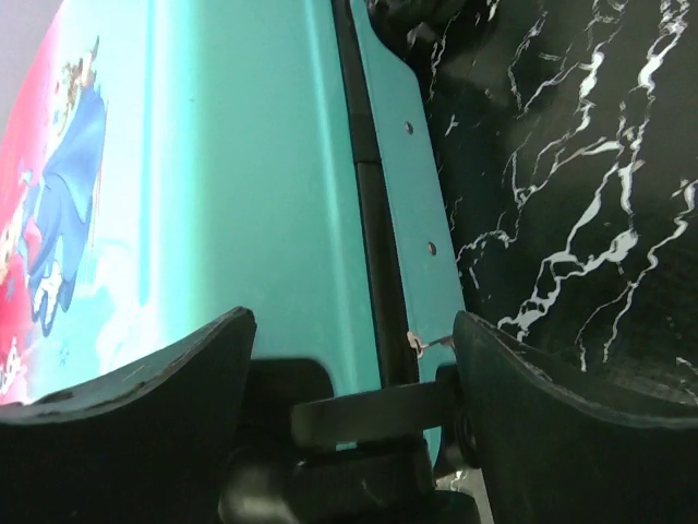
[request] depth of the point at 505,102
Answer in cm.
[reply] 31.9 cm
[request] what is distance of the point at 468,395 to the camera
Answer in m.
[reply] 0.130 m
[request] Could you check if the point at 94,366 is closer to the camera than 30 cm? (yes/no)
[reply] yes
